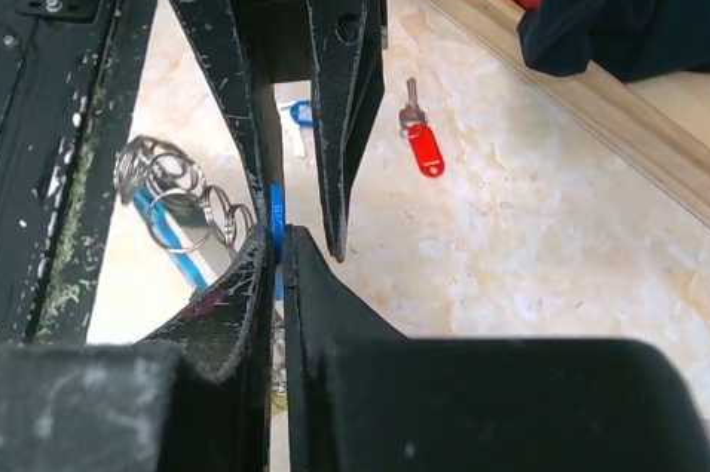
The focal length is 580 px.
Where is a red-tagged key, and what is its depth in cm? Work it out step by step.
Location: (421, 135)
Edges: (416, 125), (436, 176)
Span in pixels = √((436 - 416)² + (176 - 125)²) = 55 px
Actual span ≈ 4.7 cm
Distance from the camera = focal length × actual span / span in pixels = 580 × 4.7 / 55 = 49.6 cm
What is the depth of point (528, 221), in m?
0.465
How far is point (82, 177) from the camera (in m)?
0.469
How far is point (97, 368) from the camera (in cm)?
3.4
